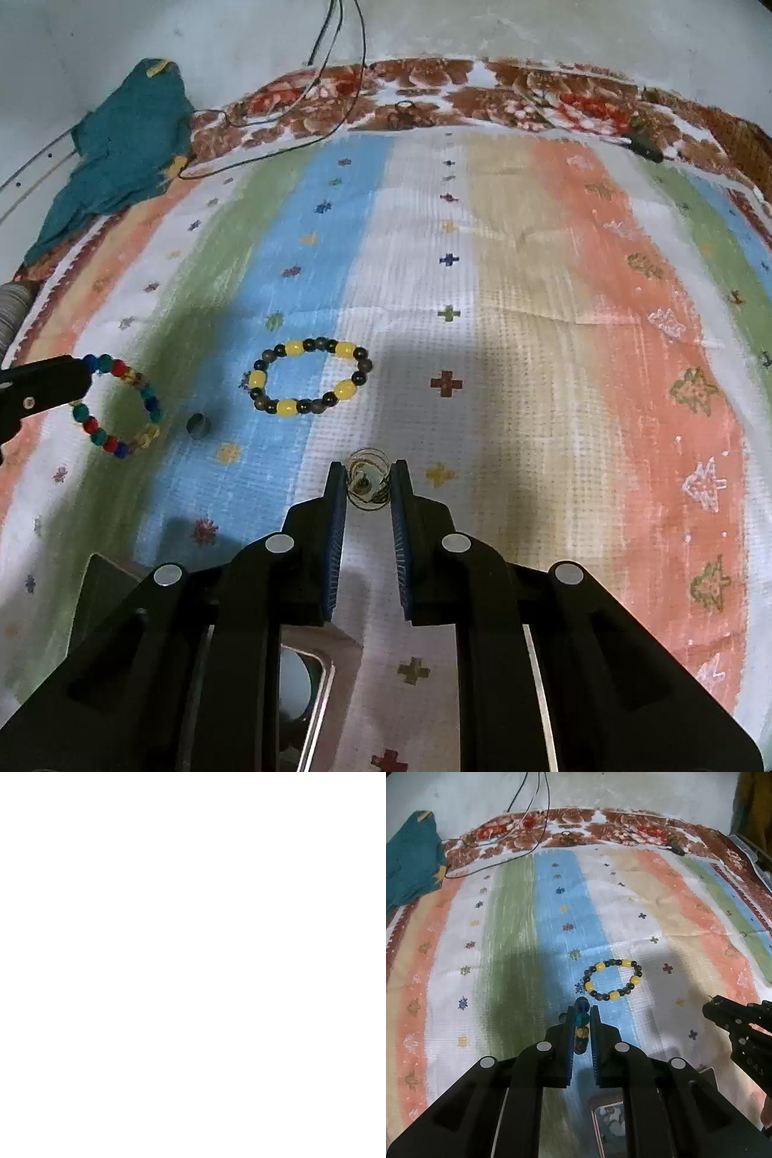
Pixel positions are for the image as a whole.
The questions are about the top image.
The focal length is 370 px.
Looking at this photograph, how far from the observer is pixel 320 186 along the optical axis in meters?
0.41

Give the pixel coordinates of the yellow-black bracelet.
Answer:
(308, 376)

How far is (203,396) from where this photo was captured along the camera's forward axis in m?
0.26

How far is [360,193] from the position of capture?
379 mm

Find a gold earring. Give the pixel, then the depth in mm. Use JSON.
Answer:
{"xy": [368, 478], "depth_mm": 124}

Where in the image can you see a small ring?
(199, 424)

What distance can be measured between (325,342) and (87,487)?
239mm

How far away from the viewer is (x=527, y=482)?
191mm

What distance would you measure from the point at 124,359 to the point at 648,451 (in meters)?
0.44

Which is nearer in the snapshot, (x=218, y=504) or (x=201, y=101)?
(x=218, y=504)

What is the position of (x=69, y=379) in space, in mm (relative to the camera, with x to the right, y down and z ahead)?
(-139, -3, 115)

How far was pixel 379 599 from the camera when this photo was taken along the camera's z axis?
169 mm

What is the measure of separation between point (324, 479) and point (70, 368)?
0.15 metres

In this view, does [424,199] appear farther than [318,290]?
Yes

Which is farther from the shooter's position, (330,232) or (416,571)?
(330,232)

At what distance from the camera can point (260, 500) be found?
8.24 inches

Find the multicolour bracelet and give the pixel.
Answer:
(120, 411)

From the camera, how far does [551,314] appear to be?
24.8 cm

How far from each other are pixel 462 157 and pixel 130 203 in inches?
25.18

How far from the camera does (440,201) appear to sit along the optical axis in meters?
0.35

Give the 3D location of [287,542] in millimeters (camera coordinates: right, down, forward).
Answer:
(-23, 36, 77)
